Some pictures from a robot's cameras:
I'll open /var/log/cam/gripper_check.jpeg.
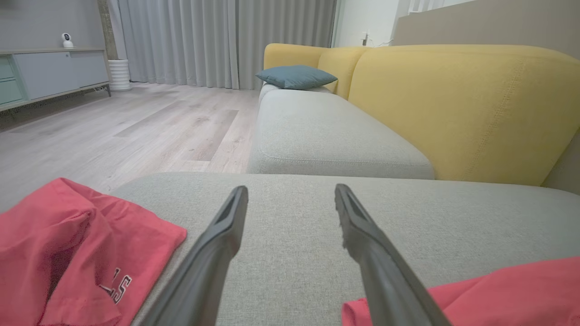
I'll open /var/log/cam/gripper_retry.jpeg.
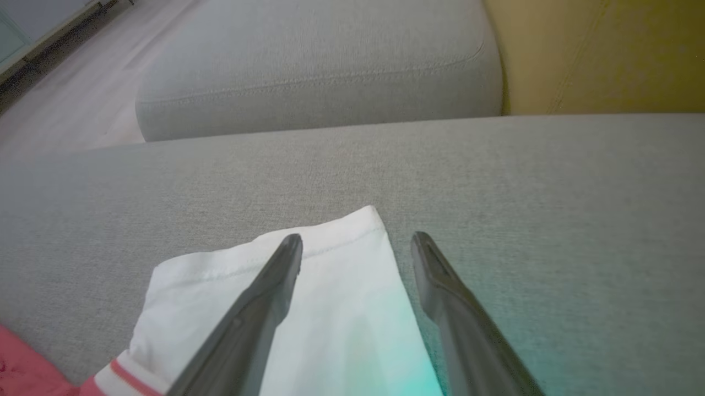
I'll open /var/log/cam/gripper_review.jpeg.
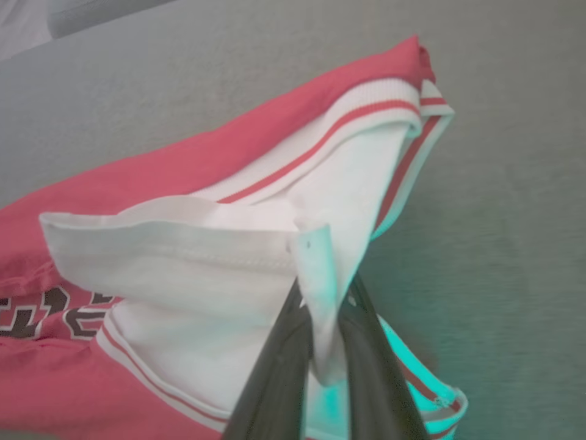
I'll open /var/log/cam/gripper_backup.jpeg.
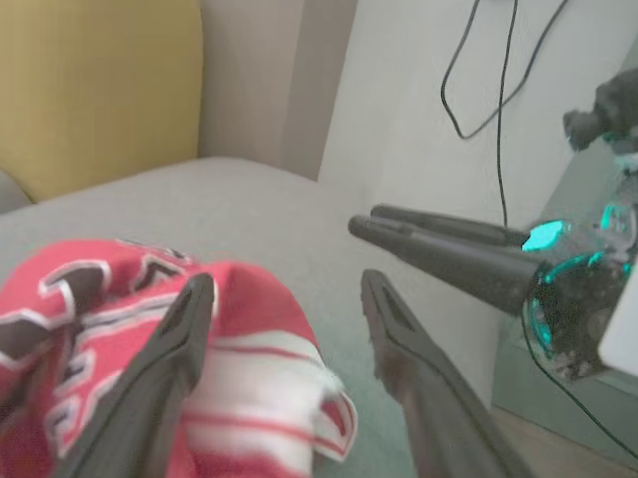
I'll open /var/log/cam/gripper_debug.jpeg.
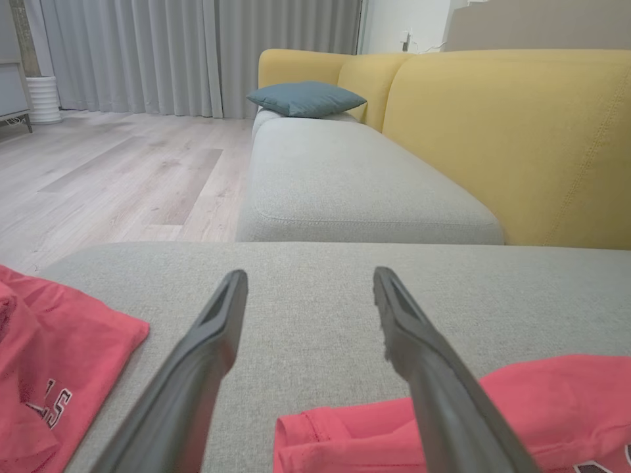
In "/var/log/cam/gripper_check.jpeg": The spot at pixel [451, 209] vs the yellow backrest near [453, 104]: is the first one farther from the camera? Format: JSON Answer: {"answer": false}
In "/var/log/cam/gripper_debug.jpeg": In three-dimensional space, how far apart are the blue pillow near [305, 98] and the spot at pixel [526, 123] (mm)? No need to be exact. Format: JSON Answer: {"answer_mm": 1130}
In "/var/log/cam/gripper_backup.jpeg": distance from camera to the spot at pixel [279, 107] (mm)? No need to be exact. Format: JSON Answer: {"answer_mm": 702}
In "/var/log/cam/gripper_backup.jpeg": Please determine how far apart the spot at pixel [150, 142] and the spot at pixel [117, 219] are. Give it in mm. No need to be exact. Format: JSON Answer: {"answer_mm": 244}
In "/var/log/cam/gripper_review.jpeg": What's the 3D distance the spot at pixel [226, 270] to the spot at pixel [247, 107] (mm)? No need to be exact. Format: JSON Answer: {"answer_mm": 142}
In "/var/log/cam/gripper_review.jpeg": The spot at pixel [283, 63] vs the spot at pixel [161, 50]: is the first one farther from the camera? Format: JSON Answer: {"answer": false}
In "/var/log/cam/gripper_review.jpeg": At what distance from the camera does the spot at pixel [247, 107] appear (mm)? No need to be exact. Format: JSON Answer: {"answer_mm": 217}
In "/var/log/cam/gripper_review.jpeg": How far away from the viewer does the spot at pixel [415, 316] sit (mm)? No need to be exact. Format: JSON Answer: {"answer_mm": 138}
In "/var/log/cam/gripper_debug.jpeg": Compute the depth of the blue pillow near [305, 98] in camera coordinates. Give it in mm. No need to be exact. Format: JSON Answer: {"answer_mm": 1613}
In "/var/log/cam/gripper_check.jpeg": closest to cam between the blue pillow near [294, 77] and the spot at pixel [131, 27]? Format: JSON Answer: {"answer": "blue pillow near [294, 77]"}
